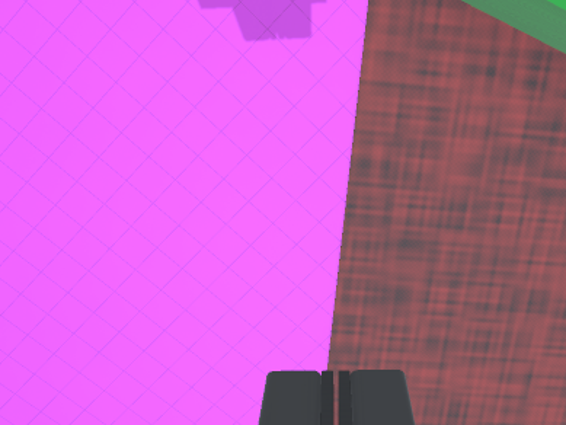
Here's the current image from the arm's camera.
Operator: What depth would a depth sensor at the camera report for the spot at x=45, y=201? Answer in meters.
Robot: 0.302 m.
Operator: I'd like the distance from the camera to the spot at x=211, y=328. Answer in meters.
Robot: 0.323 m.
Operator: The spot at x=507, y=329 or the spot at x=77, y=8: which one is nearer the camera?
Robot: The spot at x=77, y=8.
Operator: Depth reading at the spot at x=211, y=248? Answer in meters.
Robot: 0.309 m.
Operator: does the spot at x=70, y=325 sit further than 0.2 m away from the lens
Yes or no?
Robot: Yes.
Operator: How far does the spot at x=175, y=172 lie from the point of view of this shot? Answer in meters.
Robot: 0.297 m.
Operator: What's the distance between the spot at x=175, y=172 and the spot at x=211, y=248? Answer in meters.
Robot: 0.042 m.
